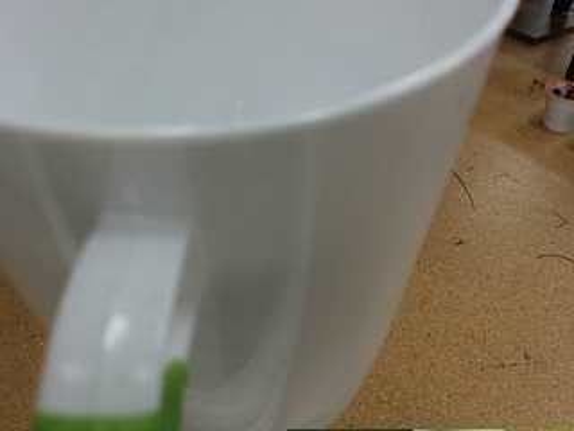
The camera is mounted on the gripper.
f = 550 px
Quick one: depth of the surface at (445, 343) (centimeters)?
40.1 centimeters
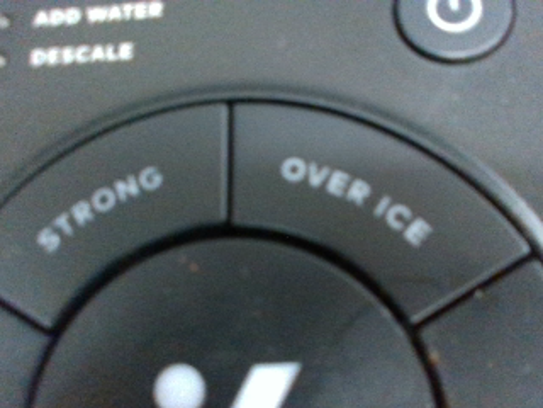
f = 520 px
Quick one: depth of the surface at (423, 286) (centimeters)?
4.8 centimeters
